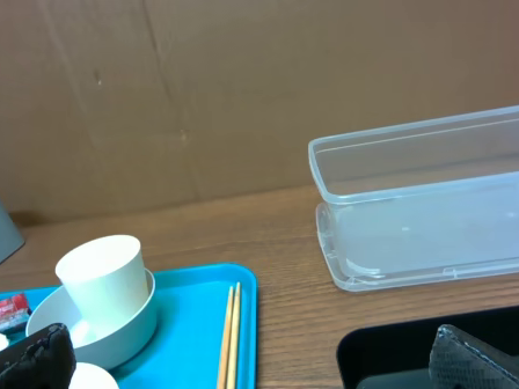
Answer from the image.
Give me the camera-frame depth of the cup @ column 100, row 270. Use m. 0.341 metres
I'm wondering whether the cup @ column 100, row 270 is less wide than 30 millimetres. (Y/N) N
